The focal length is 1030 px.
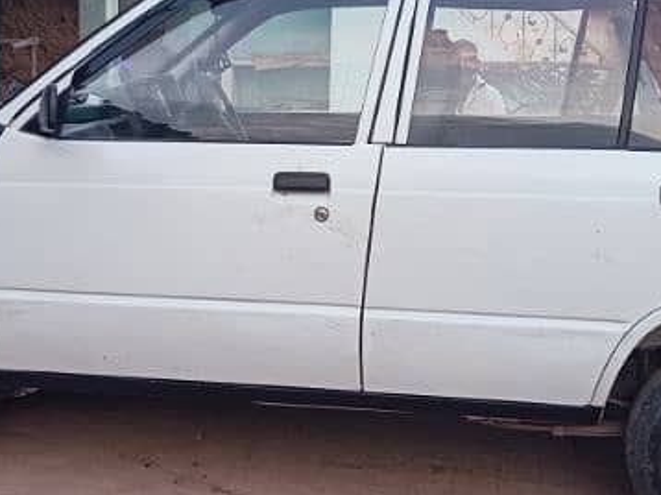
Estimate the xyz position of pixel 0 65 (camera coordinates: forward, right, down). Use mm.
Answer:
(13250, -4333, -2390)

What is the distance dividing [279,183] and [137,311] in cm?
63

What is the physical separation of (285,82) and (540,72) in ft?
2.74

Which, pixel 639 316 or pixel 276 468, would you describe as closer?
pixel 639 316

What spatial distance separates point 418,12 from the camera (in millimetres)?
3258

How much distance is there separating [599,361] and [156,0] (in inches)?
71.8

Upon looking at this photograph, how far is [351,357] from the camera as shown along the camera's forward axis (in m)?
3.24

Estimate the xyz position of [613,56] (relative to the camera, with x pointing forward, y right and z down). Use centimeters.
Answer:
(321, 89, -60)

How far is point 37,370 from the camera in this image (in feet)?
11.4

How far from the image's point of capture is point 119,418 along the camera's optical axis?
420cm

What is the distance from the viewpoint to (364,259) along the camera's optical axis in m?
3.16

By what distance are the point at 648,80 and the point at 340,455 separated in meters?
1.77

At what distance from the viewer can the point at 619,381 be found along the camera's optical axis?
11.0 feet

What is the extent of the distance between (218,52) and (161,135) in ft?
1.16

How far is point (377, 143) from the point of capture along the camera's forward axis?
3167 millimetres

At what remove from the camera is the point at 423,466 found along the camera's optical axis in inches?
152

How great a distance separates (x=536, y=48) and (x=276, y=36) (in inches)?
34.2

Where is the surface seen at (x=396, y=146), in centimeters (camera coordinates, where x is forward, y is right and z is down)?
(316, 20, -31)

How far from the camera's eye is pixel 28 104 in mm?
3357
